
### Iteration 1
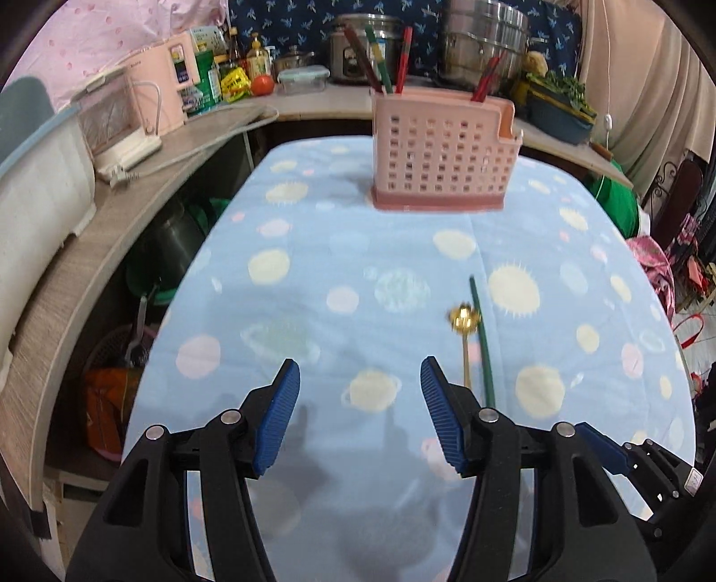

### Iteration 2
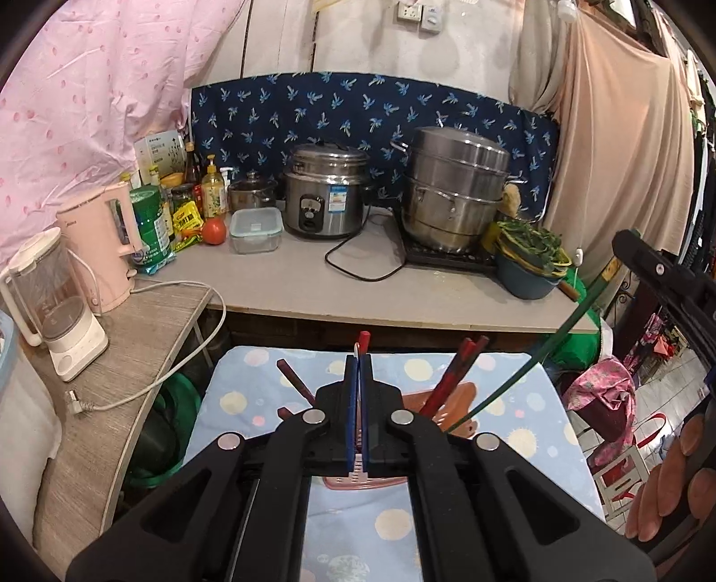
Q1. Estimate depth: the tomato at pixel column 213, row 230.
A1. 27.3 inches.

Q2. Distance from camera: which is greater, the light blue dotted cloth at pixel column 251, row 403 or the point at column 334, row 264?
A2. The point at column 334, row 264.

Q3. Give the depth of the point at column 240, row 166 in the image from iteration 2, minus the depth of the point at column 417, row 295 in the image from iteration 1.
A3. 27.2 inches.

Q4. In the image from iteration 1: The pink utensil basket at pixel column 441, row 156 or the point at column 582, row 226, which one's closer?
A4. The pink utensil basket at pixel column 441, row 156.

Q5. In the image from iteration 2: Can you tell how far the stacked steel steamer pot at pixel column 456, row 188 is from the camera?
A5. 24.1 inches.

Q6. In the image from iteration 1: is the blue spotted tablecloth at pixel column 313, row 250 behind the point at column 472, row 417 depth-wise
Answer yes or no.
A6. Yes.

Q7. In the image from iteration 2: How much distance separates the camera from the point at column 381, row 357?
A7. 20.0 inches.

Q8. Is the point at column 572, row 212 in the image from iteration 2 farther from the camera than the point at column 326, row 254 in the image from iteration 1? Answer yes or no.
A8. Yes.

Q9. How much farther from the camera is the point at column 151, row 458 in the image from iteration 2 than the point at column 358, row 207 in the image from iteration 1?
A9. 2.0 inches.

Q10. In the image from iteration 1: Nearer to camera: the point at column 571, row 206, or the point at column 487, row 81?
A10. The point at column 487, row 81.

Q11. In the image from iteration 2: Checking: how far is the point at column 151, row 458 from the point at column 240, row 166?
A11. 40.4 inches.

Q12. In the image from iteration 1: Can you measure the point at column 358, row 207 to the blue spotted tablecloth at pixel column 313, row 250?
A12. 3.7 inches.

